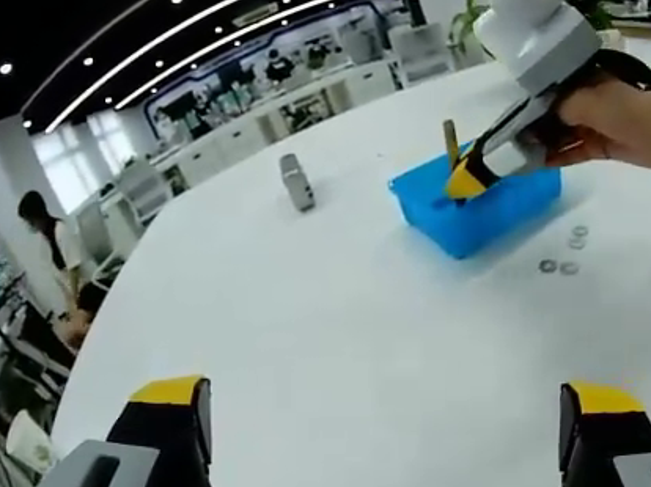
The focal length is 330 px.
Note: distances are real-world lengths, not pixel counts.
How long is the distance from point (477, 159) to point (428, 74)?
2740 millimetres

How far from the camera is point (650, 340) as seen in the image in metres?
0.133

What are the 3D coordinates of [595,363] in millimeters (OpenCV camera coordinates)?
(167, 83, 151)

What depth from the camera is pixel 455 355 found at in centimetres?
21.5

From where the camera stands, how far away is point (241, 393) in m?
0.273

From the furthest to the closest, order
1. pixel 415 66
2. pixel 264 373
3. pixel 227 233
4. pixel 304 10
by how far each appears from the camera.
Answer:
pixel 304 10 → pixel 415 66 → pixel 227 233 → pixel 264 373

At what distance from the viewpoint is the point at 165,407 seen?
0.257 feet

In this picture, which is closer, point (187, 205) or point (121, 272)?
point (121, 272)

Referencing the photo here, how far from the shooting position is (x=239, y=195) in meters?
0.749

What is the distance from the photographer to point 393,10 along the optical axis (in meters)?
3.923

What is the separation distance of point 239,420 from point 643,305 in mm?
330

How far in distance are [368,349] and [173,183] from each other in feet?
9.564

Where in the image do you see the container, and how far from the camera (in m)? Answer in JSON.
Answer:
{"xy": [472, 227], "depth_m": 0.271}

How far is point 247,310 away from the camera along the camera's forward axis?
0.370m

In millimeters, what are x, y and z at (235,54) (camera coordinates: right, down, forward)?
(-1462, -2737, 4246)

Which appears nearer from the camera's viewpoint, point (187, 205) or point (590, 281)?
point (590, 281)

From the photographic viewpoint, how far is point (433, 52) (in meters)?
2.390

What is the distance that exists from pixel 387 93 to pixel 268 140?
3.506ft
